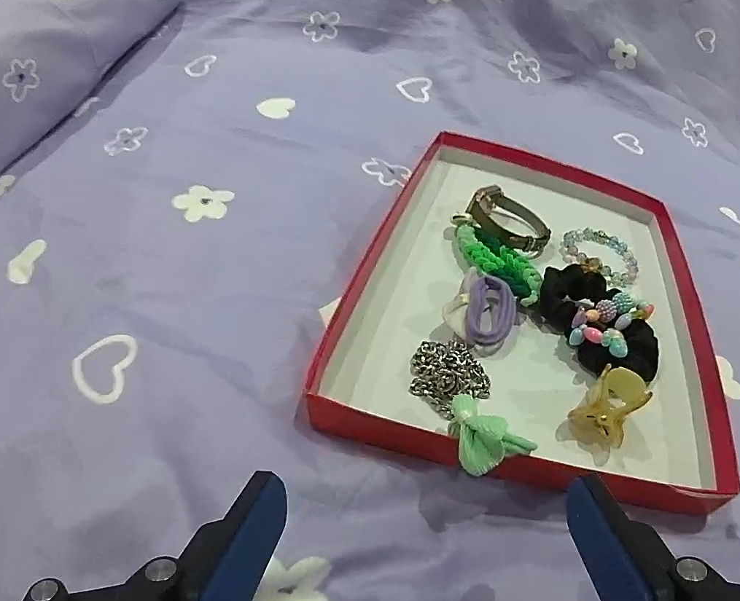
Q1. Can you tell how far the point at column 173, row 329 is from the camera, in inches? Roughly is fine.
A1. 9 inches

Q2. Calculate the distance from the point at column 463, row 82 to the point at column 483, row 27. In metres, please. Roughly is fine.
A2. 0.09 metres

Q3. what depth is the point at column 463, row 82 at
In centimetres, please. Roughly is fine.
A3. 43 centimetres

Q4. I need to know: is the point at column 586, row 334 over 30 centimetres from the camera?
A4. nope

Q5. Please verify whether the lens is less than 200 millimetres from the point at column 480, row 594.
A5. yep

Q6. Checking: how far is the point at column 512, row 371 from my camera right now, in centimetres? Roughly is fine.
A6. 23 centimetres

